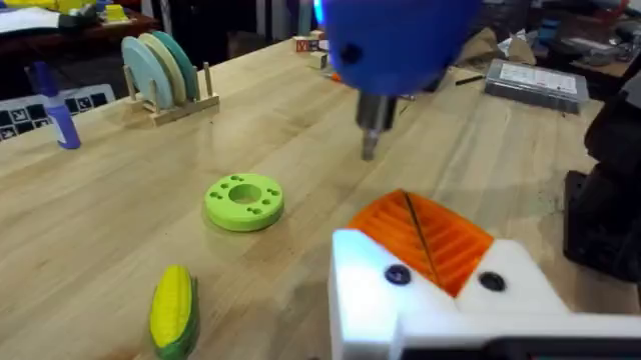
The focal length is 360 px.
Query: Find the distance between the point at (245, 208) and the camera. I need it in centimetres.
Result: 40.0cm
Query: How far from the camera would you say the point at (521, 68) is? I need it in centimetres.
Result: 85.8cm
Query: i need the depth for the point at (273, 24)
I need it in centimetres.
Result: 278.6cm
